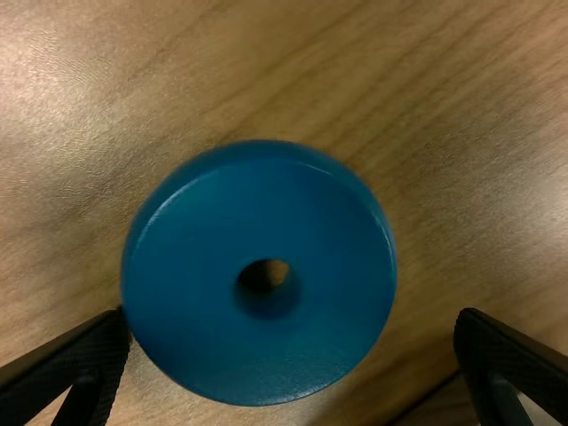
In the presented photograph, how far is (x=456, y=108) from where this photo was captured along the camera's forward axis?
95mm

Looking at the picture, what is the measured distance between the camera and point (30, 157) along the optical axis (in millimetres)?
83

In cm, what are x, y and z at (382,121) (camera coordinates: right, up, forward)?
(2.6, 2.4, 9.3)

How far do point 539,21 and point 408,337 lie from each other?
0.322ft

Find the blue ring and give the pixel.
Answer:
(205, 327)

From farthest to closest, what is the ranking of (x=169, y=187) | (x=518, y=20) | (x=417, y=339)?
(x=417, y=339) > (x=518, y=20) > (x=169, y=187)

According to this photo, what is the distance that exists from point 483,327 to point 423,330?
1.64 inches

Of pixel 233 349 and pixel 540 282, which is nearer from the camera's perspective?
pixel 233 349

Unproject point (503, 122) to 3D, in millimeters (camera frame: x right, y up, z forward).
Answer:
(62, 25, 98)

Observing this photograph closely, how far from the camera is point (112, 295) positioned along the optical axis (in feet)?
0.308

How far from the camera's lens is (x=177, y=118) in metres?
0.085

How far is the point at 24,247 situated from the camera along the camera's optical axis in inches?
3.44

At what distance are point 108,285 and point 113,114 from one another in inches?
1.77

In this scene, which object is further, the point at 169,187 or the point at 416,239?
the point at 416,239

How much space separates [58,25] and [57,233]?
0.049m

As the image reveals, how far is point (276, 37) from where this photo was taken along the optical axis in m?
0.084

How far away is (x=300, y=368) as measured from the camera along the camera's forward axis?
86mm

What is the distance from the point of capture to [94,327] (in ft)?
0.240
